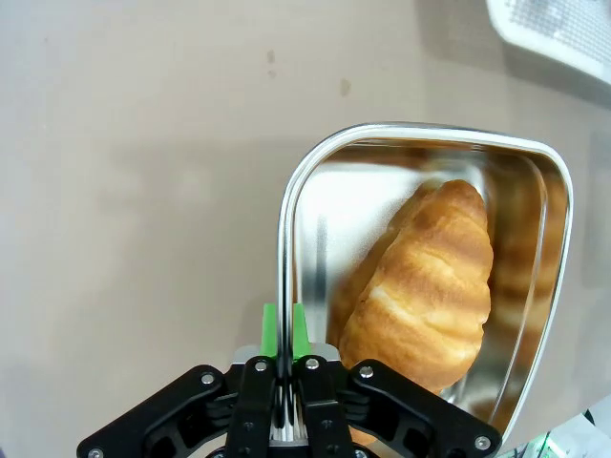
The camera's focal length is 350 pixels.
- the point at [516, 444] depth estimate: 34.0 centimetres
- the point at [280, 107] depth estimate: 23.8 centimetres
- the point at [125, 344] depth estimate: 23.7 centimetres
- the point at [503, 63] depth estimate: 26.6 centimetres
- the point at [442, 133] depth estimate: 12.5 centimetres
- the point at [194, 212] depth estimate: 23.6 centimetres
